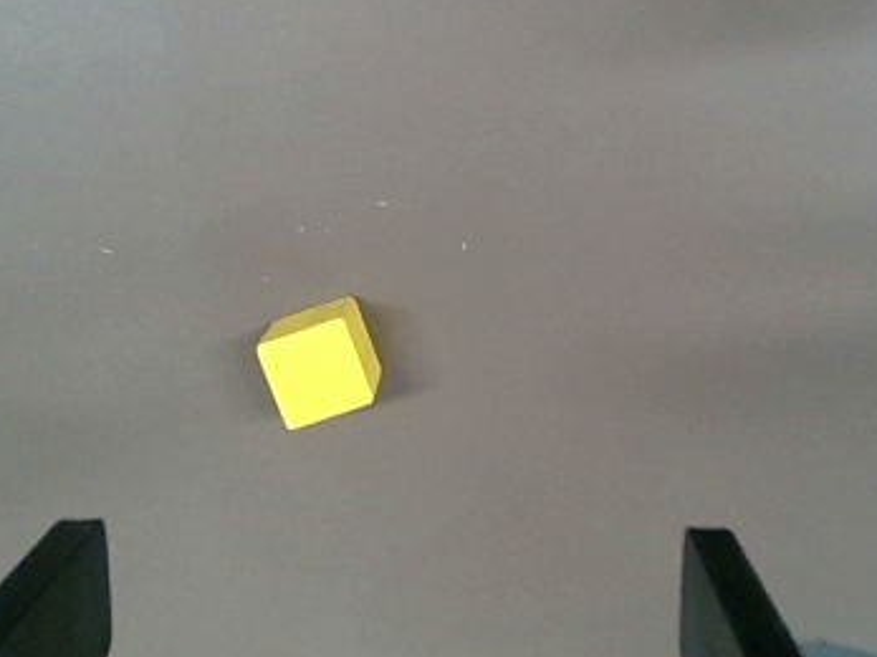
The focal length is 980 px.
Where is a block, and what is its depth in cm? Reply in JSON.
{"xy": [319, 362], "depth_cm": 49.6}
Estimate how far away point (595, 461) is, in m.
0.567
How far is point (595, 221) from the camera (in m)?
0.548
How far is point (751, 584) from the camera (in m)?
0.128
